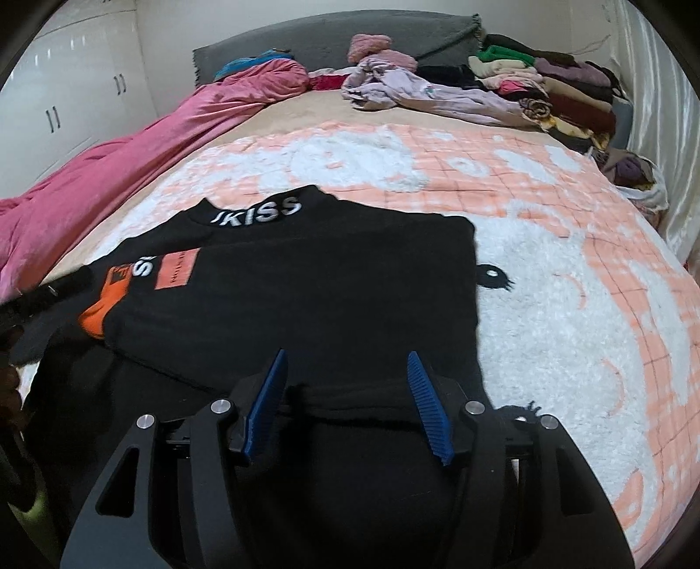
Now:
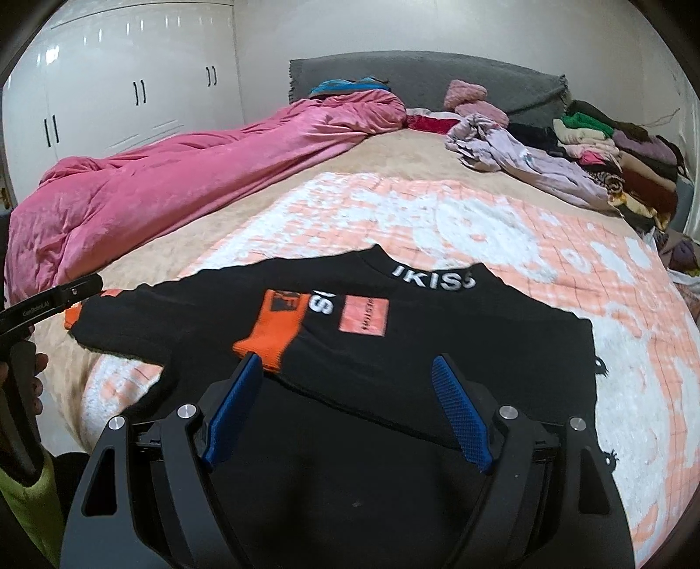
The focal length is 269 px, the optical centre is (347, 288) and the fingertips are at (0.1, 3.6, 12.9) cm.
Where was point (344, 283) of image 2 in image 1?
[173, 244]
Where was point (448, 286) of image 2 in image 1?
[264, 218]
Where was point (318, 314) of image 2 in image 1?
[138, 277]
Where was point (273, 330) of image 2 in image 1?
[108, 301]
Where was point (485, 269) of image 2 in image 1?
[316, 190]
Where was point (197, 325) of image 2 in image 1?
[68, 316]
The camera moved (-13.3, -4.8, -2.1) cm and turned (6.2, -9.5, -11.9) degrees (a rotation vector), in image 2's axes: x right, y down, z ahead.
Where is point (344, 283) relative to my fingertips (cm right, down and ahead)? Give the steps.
Same point in image 1: (173, 244)
Lens distortion: too large to triangulate
Depth ≈ 28.3 cm
Right of the camera = (x - centre x) · depth / focal length = (344 - 347) · 28.3 / 269 = -0.3 cm
Down from the camera = (y - centre y) · depth / focal length = (283 - 288) · 28.3 / 269 = -0.5 cm
From the fingertips = (right, down, depth) - fingertips = (-0.3, -0.5, 28.3) - (0.1, 3.6, 12.9) = (-0.4, -4.1, 15.4) cm
Would closing now pinch that exact spot? no
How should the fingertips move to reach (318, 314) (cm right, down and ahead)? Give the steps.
Same point in image 1: (138, 277)
Lens distortion: too large to triangulate
Depth ≈ 25.4 cm
Right of the camera = (x - centre x) · depth / focal length = (318 - 347) · 25.4 / 269 = -2.7 cm
Down from the camera = (y - centre y) · depth / focal length = (314 - 288) · 25.4 / 269 = 2.5 cm
From the fingertips = (right, down, depth) - fingertips = (-2.7, 2.5, 25.4) - (0.1, 3.6, 12.9) = (-2.8, -1.1, 12.5) cm
Would closing now pinch that exact spot? no
